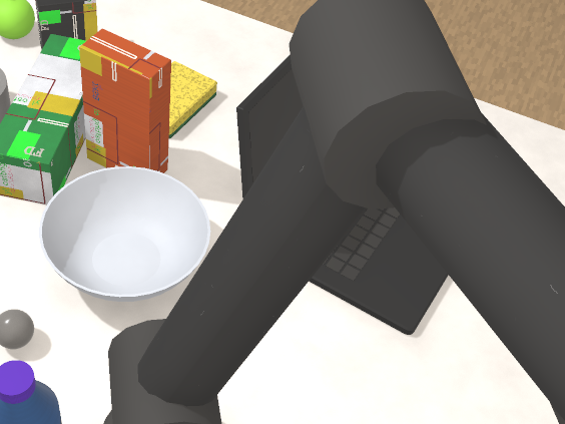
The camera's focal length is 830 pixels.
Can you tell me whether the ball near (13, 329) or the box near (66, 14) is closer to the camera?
ball
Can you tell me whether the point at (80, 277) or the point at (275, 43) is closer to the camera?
point at (80, 277)
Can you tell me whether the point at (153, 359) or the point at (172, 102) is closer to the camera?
point at (153, 359)
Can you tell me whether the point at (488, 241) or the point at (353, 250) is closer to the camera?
point at (488, 241)
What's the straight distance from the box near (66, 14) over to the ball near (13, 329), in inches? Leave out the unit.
18.5
